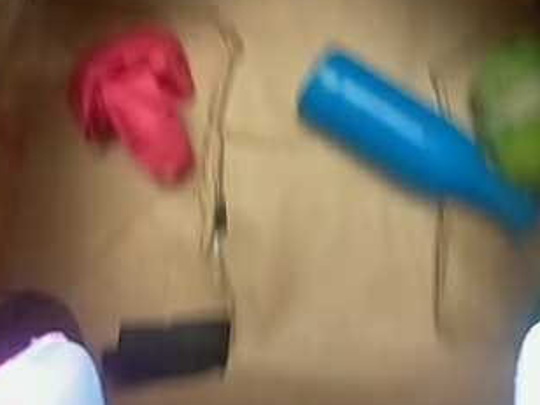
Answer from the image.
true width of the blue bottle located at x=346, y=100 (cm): 3
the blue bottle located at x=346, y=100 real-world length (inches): 5
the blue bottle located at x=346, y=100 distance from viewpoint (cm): 26
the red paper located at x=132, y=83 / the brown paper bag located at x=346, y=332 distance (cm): 14
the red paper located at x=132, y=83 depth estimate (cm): 23
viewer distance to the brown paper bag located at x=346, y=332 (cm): 26
